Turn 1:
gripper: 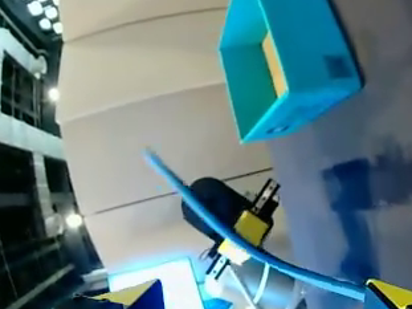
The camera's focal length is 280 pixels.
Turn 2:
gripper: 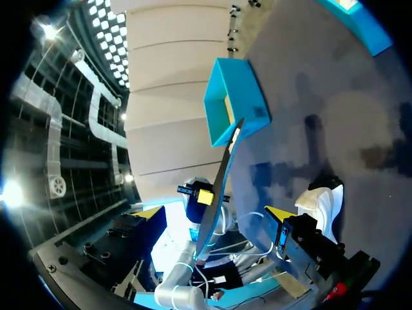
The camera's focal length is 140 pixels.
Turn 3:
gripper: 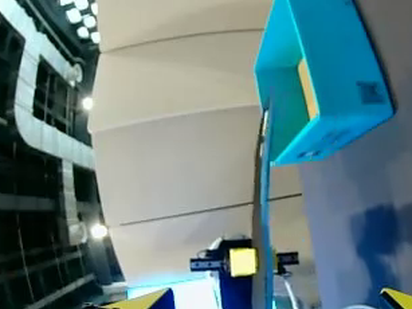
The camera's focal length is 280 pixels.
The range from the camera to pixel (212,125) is 1.91 meters.
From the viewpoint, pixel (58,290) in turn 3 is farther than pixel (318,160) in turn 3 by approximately 4.00 meters.
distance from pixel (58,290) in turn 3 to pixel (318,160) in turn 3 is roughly 5.90 meters
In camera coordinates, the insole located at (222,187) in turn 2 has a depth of 0.21 meters.
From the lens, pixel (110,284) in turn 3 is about 5.63 meters away.
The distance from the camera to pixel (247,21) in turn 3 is 2.19 meters.
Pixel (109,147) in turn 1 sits 1.86 meters from the camera.
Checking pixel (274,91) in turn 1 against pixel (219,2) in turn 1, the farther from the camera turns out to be pixel (219,2) in turn 1.
